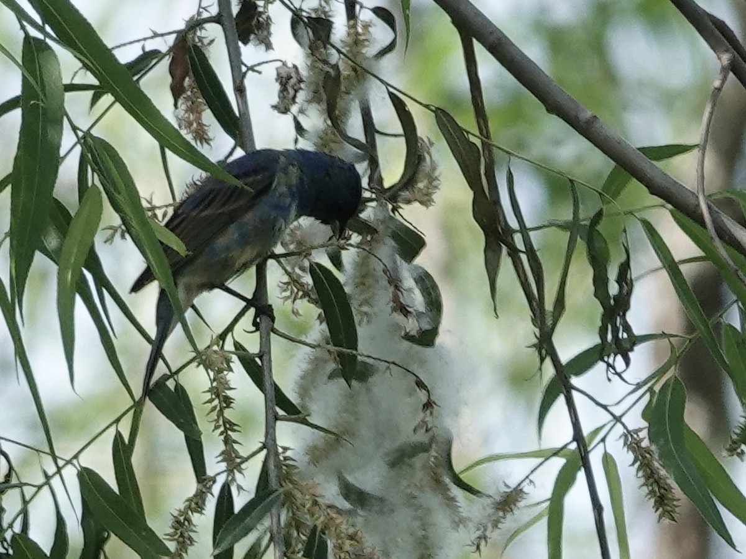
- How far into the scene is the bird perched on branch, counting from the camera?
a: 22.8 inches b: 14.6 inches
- a
